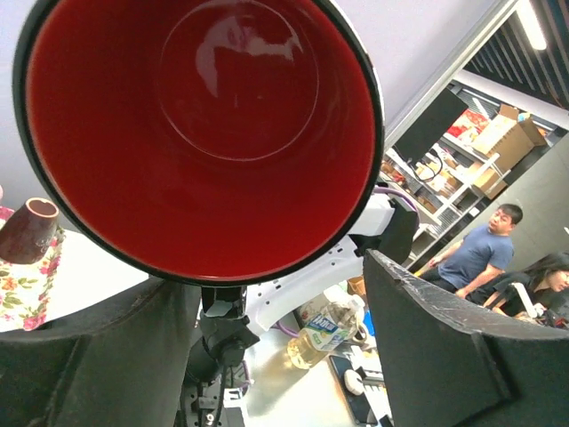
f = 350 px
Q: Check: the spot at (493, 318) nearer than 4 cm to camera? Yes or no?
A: No.
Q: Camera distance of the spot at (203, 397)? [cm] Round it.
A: Roughly 52 cm.
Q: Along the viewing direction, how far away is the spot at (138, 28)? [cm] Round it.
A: 11 cm.
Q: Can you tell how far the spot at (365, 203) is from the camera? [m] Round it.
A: I'd say 0.10 m.
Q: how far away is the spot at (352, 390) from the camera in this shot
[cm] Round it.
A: Roughly 79 cm.
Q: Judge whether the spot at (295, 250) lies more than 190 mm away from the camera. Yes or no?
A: No.
